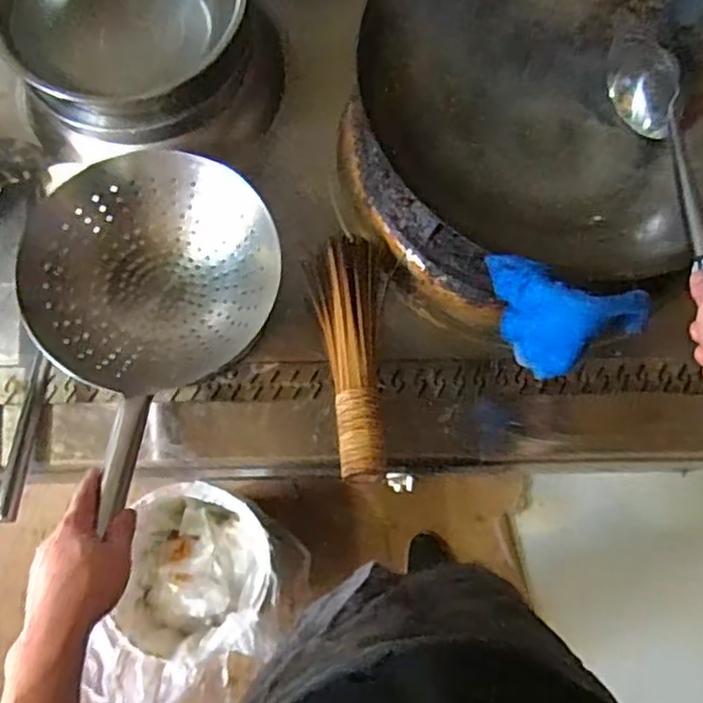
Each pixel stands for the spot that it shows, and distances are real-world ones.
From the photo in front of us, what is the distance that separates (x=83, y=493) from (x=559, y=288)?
0.50 meters

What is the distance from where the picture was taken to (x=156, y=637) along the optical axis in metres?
1.34

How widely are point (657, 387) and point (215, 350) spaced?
55.2cm

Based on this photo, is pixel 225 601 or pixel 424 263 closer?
pixel 424 263

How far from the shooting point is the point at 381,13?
69.8cm

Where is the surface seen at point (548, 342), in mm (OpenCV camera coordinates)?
(195, -9, 662)

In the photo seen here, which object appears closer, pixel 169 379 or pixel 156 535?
pixel 169 379

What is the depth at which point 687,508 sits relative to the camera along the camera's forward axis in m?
1.49

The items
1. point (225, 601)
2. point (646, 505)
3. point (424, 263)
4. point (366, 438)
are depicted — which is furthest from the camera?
point (646, 505)

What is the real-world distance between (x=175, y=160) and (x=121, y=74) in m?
0.16

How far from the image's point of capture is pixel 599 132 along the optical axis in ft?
2.68

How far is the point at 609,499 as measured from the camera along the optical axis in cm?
160.3

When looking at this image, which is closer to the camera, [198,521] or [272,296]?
[272,296]

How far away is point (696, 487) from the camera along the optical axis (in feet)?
4.85

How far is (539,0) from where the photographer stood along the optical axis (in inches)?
30.38

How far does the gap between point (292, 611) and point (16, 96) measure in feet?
3.36

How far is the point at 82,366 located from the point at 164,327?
0.12m

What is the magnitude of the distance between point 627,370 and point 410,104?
16.58 inches

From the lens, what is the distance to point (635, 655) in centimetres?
154.0

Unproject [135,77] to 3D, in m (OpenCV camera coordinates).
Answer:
(-0.284, -0.361, 0.882)

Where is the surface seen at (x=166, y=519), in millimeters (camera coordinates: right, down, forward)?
(-383, 348, 1389)

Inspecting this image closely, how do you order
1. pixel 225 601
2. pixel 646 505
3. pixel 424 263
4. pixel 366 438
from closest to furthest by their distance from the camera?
pixel 366 438 < pixel 424 263 < pixel 225 601 < pixel 646 505

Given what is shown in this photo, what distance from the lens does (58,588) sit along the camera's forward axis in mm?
545
